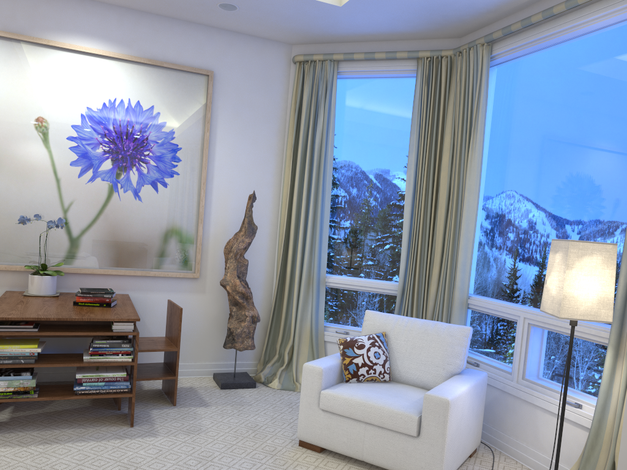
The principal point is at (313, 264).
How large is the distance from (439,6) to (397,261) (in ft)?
5.43

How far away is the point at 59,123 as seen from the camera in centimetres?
348

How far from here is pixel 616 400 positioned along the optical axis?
2.37m

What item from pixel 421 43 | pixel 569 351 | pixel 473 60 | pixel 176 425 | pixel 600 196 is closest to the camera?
pixel 569 351

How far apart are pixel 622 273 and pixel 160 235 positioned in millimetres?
2814

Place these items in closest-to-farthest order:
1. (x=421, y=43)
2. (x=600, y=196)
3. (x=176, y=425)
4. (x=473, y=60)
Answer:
(x=600, y=196), (x=176, y=425), (x=473, y=60), (x=421, y=43)

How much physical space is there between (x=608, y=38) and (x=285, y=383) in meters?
2.86

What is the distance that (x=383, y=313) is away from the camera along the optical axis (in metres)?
3.16

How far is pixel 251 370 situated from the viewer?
4141 mm

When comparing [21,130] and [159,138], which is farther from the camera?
[159,138]

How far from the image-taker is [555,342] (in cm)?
278

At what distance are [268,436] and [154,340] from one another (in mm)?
1018

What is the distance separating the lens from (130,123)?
364 centimetres

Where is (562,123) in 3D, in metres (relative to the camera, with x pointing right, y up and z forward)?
(1.33, 0.75, 2.89)

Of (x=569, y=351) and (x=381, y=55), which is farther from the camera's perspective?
(x=381, y=55)

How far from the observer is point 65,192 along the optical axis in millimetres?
3529

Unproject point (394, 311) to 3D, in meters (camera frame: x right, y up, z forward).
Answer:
(0.57, -0.34, 3.84)

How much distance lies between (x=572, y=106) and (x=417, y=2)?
3.45 ft

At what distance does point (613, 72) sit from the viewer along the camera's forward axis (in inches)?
103

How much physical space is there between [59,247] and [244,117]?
1555mm

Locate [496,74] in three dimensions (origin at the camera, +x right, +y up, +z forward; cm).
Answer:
(114, 118, 338)

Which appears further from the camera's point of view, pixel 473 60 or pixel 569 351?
pixel 473 60

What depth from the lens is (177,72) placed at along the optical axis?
147 inches
